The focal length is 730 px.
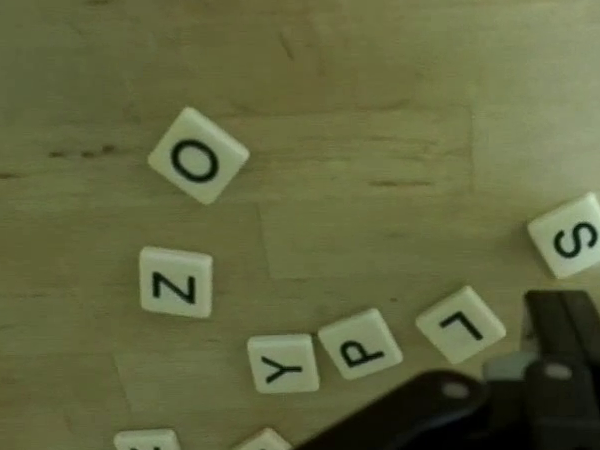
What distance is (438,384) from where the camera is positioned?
116 mm

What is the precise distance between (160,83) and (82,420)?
11.6cm

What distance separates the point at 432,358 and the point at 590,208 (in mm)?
63

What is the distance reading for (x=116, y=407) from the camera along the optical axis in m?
0.237

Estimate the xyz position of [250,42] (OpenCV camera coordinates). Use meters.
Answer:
(-0.011, -0.042, 0.177)

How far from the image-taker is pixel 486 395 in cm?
11.8

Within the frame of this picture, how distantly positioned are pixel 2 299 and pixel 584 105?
16.8cm

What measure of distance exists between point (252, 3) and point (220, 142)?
3.4 cm

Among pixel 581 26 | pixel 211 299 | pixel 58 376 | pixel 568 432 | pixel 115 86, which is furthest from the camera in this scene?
pixel 58 376

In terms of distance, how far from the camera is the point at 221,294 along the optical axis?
0.211 meters

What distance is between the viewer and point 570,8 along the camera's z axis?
160 millimetres

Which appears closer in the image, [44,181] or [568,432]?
[568,432]

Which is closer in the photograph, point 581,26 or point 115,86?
point 581,26

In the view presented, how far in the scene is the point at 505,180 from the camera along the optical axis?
0.594 feet

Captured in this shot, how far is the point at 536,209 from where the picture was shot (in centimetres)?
18.3

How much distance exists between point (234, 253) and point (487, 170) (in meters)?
0.072

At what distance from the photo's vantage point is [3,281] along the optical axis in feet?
0.723

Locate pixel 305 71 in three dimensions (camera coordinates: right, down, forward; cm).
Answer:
(0.2, -3.6, 17.8)

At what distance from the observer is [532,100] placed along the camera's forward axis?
171 millimetres

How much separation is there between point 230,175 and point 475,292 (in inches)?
2.85

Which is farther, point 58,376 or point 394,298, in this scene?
point 58,376

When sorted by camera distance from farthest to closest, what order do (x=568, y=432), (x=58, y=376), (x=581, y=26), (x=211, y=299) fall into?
(x=58, y=376), (x=211, y=299), (x=581, y=26), (x=568, y=432)

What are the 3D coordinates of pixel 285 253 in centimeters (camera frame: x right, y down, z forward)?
(-0.3, 0.8, 20.1)
